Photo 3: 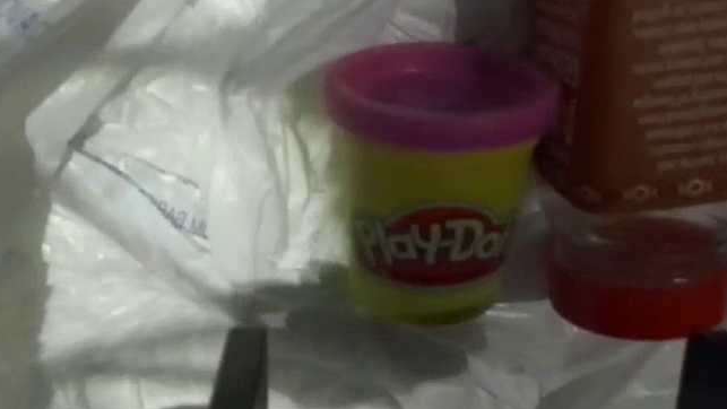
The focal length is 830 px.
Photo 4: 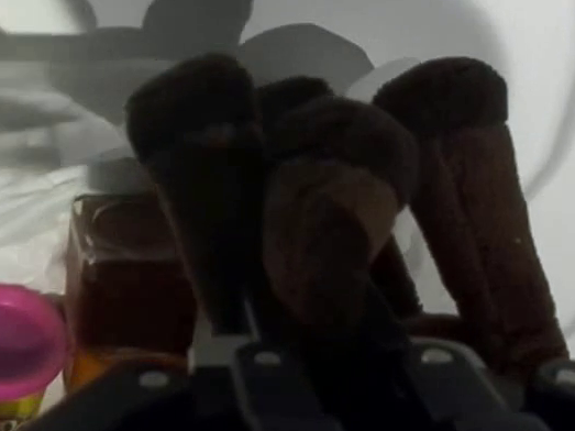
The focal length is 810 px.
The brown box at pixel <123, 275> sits 262 millimetres from the camera.
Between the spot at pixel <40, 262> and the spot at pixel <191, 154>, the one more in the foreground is the spot at pixel <191, 154>.
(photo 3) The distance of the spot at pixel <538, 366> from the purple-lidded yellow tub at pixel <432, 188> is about 89 millimetres.
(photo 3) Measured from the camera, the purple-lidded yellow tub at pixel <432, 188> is 173 millimetres away.
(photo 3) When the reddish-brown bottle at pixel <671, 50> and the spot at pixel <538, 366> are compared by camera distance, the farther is the spot at pixel <538, 366>.
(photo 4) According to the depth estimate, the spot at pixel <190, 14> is 271 millimetres from the camera.
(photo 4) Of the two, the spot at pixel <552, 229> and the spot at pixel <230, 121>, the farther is the spot at pixel <552, 229>.
